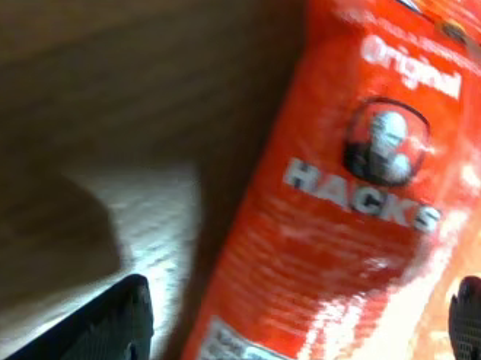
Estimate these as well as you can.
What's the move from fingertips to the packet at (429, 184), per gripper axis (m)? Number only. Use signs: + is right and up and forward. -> (+0.028, +0.020, +0.013)
